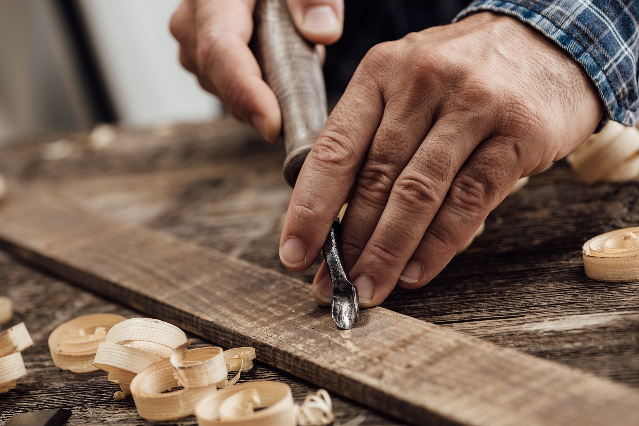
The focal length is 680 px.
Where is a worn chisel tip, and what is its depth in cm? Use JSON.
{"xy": [345, 308], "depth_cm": 25.6}
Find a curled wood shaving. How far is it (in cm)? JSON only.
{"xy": [175, 375], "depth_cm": 24.5}
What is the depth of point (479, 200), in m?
0.264
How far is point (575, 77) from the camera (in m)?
0.274
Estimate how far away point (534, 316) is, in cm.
25.0
